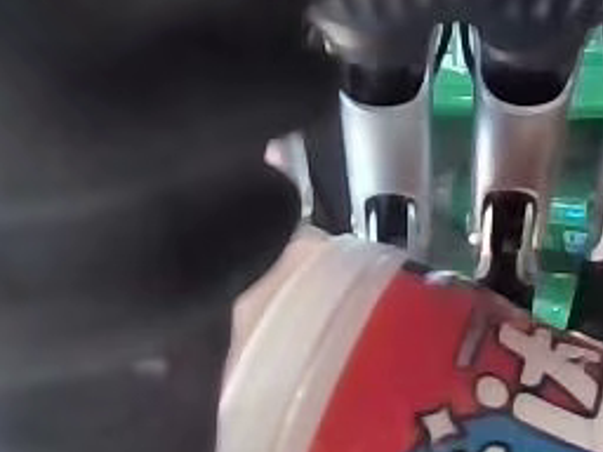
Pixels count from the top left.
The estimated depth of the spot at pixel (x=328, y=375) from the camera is nine centimetres.
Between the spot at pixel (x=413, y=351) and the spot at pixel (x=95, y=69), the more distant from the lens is the spot at pixel (x=413, y=351).
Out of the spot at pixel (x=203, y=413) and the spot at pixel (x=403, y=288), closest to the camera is the spot at pixel (x=203, y=413).
